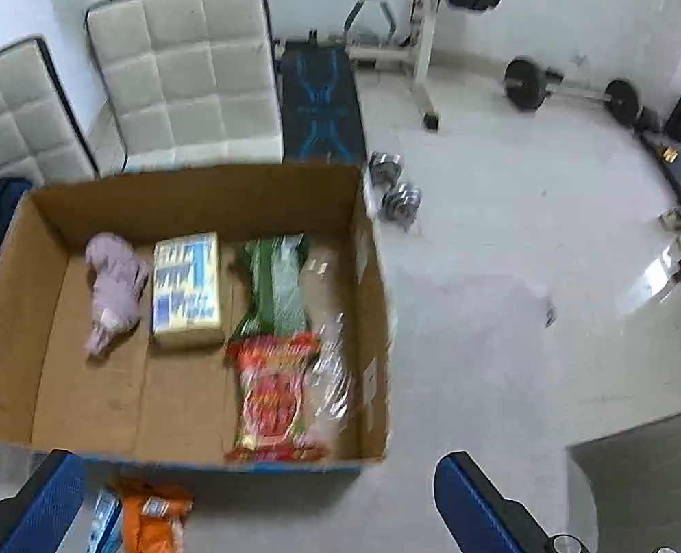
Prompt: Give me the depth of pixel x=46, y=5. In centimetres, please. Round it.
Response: 97 centimetres.

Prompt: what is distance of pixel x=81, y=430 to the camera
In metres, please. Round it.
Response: 0.30 metres.

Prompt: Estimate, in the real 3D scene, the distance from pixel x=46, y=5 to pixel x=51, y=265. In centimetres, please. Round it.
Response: 131 centimetres.

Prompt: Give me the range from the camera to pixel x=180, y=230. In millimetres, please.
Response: 401 millimetres.

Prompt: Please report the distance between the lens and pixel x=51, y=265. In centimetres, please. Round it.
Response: 36 centimetres.

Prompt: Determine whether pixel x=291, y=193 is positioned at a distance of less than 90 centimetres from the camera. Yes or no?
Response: Yes.

